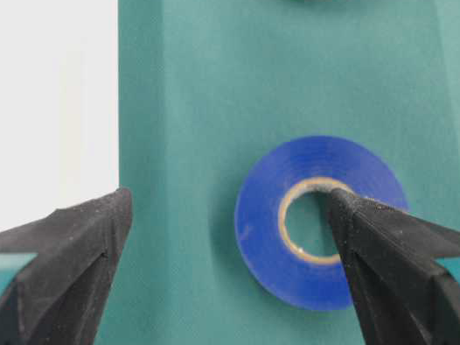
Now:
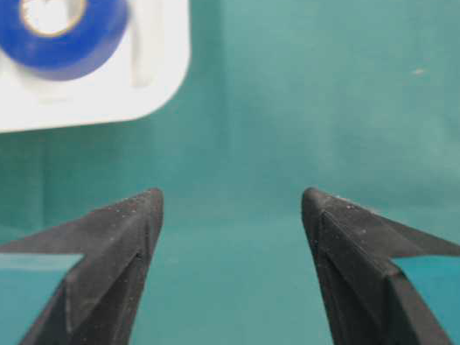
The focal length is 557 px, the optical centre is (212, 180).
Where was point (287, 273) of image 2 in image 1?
out of view
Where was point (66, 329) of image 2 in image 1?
on the gripper
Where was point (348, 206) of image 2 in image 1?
on the gripper
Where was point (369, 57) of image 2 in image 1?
hidden
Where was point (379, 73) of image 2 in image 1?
hidden
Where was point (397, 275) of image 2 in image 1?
on the gripper
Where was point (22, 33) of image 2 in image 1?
out of view
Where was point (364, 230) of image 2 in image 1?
on the gripper
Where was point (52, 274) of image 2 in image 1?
on the gripper
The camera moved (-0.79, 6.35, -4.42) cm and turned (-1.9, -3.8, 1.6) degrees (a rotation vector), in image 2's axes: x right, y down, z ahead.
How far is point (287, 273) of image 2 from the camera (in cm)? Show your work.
In image 1: out of view, so can't triangulate
Depth by eye: about 28.4 cm
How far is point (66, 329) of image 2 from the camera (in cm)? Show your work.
In image 1: it moves with the camera, so can't triangulate
Depth by eye: about 9.4 cm
